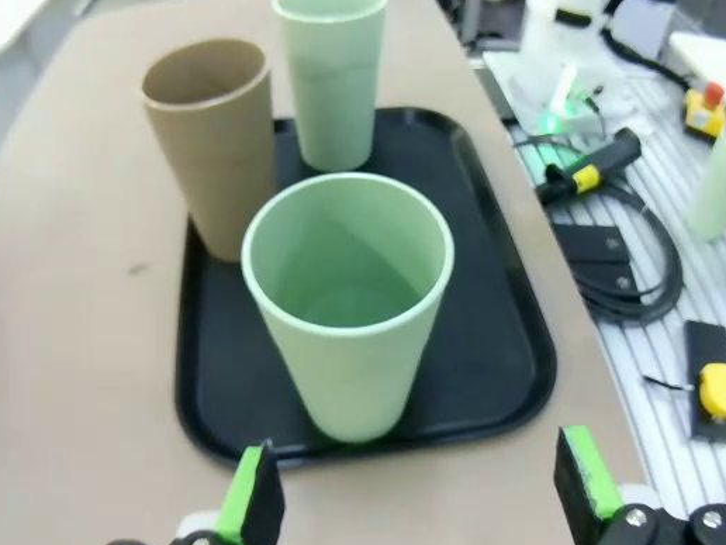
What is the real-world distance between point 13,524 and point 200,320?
215 millimetres

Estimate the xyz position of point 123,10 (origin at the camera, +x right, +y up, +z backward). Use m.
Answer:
(-0.413, 0.443, -0.730)

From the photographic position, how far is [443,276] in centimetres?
20.0

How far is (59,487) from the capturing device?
11.52 inches

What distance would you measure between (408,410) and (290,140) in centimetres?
29.1

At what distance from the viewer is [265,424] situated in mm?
325

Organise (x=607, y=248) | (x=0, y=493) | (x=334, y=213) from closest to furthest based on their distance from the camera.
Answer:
1. (x=334, y=213)
2. (x=0, y=493)
3. (x=607, y=248)

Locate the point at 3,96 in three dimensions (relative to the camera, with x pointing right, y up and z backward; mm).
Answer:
(-891, 431, -995)

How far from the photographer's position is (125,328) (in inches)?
14.55

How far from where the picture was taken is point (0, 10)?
0.872 m

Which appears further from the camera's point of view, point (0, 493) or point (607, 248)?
point (607, 248)

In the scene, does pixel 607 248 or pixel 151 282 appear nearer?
pixel 151 282

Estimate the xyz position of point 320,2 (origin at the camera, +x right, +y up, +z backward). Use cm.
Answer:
(-3.8, 22.3, -38.6)

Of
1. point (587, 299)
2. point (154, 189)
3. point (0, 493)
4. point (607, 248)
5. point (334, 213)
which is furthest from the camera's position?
point (607, 248)

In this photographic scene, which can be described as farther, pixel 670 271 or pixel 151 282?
pixel 670 271

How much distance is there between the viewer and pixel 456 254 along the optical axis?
0.406 metres

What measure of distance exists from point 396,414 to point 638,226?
0.498 meters

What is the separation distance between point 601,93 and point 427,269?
0.648 m

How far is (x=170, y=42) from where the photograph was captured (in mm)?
636

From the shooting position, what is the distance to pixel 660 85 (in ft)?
2.721

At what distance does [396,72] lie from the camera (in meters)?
0.569

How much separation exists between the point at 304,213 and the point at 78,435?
24.1cm

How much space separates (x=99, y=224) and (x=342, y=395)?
324 mm
